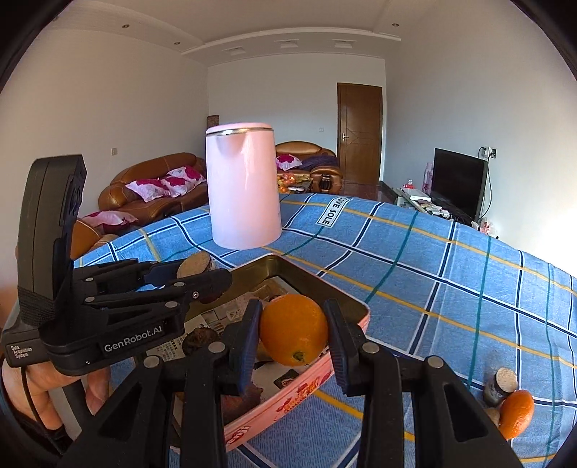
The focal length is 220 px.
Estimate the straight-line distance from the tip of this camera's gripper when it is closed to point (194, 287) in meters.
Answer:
0.066

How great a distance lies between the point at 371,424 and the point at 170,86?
4.149 metres

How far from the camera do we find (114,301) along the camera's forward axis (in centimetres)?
8.9

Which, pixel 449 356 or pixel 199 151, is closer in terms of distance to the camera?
pixel 449 356

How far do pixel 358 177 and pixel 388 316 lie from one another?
171.18 inches

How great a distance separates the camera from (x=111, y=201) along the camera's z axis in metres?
1.678

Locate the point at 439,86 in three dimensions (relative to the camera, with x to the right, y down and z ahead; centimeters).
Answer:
(156.3, -170.0, 145.5)

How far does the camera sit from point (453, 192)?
54.02 inches

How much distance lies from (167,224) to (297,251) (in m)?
0.278

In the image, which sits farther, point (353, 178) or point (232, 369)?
point (353, 178)

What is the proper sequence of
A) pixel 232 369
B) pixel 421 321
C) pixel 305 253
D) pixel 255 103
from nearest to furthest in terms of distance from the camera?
1. pixel 232 369
2. pixel 421 321
3. pixel 305 253
4. pixel 255 103

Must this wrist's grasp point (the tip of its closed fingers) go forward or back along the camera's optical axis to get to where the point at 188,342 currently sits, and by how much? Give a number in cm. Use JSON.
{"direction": "forward", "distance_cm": 4.6}

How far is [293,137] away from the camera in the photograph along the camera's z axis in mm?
3830

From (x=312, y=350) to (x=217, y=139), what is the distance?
0.327 metres

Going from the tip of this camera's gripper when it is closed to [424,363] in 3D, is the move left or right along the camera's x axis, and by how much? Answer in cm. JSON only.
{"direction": "right", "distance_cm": 4.9}

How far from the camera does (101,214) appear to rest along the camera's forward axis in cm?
106.7

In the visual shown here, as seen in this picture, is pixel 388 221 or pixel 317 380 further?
pixel 388 221

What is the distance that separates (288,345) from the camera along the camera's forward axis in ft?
0.310

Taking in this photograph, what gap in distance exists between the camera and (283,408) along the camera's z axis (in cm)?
13.2

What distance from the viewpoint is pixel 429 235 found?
328mm

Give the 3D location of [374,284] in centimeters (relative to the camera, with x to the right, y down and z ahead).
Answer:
(11.5, 5.0, 28.8)

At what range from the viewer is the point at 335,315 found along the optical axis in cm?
10.0

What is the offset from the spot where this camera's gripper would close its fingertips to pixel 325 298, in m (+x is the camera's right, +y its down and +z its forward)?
(0.035, 0.017, 0.100)

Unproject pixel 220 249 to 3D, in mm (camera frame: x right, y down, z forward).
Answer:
(-126, 3, 384)

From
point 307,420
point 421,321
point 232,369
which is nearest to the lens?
point 232,369

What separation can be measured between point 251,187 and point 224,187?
45 millimetres

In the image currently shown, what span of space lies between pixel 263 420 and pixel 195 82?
15.532ft
